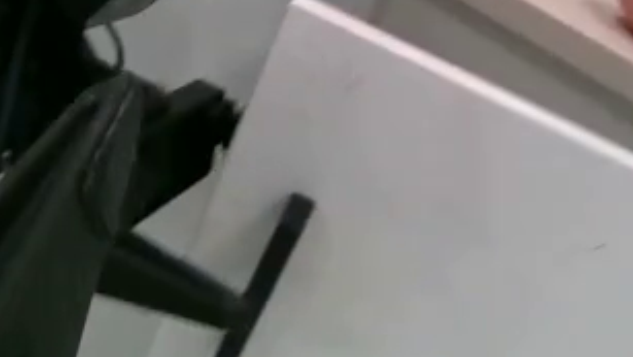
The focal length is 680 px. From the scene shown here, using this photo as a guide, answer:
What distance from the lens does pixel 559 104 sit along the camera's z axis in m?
0.34

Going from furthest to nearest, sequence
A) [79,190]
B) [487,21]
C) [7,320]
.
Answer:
[487,21]
[79,190]
[7,320]

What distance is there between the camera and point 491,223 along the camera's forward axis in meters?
0.25

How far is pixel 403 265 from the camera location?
26.9 cm

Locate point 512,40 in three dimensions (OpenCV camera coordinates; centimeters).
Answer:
(10.3, -7.3, 34.7)

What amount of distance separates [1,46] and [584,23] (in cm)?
27.7

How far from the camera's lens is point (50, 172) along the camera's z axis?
0.10 meters

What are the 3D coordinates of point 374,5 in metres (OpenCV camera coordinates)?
(0.034, -0.103, 0.391)

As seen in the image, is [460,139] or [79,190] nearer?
[79,190]

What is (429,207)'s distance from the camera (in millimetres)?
253

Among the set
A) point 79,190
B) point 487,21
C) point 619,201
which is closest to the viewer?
point 79,190

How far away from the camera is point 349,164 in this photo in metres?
0.25

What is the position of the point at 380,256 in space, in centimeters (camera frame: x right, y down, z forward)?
(2.5, 3.0, 26.8)

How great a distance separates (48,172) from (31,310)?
2.2cm

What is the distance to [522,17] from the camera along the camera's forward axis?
1.092 ft

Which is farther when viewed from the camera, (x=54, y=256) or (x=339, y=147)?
(x=339, y=147)

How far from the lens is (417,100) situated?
0.24 meters

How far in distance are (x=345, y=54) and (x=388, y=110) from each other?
25 millimetres

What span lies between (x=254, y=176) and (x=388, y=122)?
5.9cm

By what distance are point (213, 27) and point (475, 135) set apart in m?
0.28

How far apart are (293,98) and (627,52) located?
7.27 inches

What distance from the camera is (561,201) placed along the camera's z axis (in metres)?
0.24
